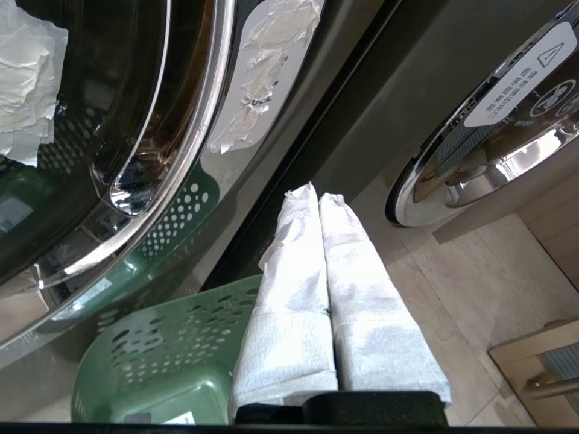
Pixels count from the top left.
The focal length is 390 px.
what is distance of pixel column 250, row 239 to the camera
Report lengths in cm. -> 43.6
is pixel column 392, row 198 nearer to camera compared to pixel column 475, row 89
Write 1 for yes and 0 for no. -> 0
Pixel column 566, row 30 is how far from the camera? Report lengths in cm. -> 29.0
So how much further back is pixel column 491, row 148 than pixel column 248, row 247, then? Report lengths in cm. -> 6.9
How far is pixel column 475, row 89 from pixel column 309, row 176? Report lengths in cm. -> 15.1
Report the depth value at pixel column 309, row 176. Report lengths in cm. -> 35.9
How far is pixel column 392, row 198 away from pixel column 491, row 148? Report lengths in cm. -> 18.8
